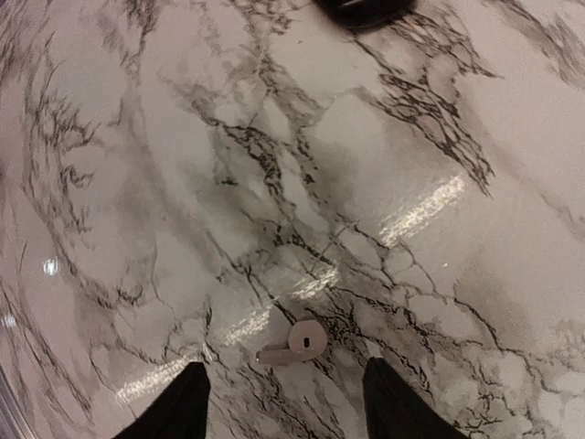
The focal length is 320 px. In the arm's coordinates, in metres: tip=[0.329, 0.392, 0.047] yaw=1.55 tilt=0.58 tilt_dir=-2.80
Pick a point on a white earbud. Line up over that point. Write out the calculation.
White earbud: pixel (307, 337)
Going straight down, the gripper lands at: (301, 353)
Error right in the image ≈ 0.002 m
Error up in the image ≈ 0.006 m
Image right, in the arm's axes = (cos(yaw), sin(yaw)) = (cos(1.55), sin(1.55)) = (0.021, 1.000)
Image up, in the arm's axes = (-sin(yaw), cos(yaw)) = (-1.000, 0.021)
Move = error right * image right + error up * image up = 0.002 * (0.021, 1.000) + 0.006 * (-1.000, 0.021) = (-0.006, 0.002) m
Goal = tip + move = (0.329, 0.392) + (-0.006, 0.002) = (0.323, 0.394) m
Length of the move = sqrt((-0.006)^2 + 0.002^2) = 0.006 m
Lined up to begin with (within 0.02 m)? 0.006 < 0.02, so yes
